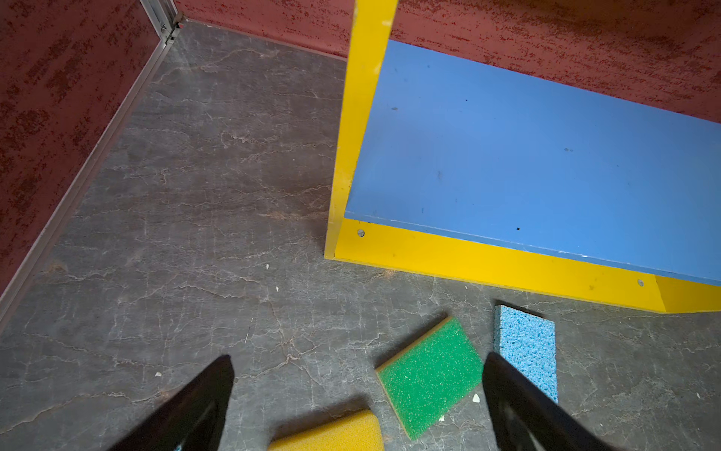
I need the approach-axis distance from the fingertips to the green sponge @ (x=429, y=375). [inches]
Around 4.7 in forward.

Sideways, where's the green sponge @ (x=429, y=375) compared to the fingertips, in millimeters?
Approximately 82 mm to the right.

